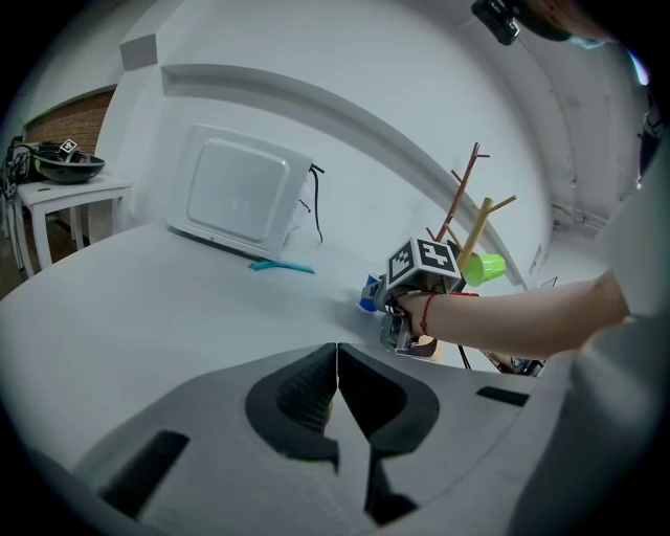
Looking at this photo, what's the depth of point (320, 286)?
Options: 380mm | 826mm | 175mm | 80mm
380mm
From where the camera sits, does point (394, 304) lie nearer than point (322, 316)?
Options: Yes | No
Yes
How far do you reckon point (374, 319) is from point (394, 304)?
Options: 81mm | 127mm
127mm
Which is more close to camera, point (358, 219) or point (440, 337)?
Options: point (358, 219) | point (440, 337)
point (440, 337)
